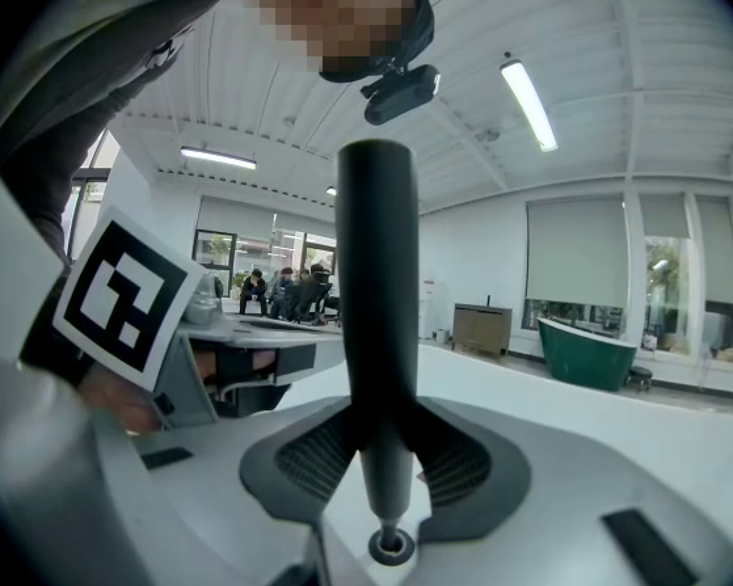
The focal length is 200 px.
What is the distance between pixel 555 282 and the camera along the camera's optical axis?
2.156m

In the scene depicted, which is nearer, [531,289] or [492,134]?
[492,134]

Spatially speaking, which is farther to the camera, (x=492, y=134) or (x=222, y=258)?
(x=222, y=258)

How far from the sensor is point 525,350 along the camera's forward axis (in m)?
2.397

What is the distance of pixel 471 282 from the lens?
10.628 feet

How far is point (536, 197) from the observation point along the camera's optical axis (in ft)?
7.550

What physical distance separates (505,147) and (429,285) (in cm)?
252.9

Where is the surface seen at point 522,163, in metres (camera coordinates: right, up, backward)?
(2.172, 1.891, -2.024)

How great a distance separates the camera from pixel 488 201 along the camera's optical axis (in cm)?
296.6

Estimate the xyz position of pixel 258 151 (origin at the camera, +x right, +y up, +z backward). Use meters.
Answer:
(-1.712, 2.180, -2.548)

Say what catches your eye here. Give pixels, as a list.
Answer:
- holder ring (391, 544)

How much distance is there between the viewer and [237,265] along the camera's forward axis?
4064 millimetres

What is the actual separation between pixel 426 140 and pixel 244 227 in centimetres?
400.6

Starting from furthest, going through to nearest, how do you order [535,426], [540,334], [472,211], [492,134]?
[472,211] > [540,334] > [492,134] > [535,426]

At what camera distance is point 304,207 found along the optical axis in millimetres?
4449

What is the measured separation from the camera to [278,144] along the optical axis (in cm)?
242.5

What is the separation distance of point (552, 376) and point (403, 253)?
2.972m

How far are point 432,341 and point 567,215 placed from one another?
3.069 m
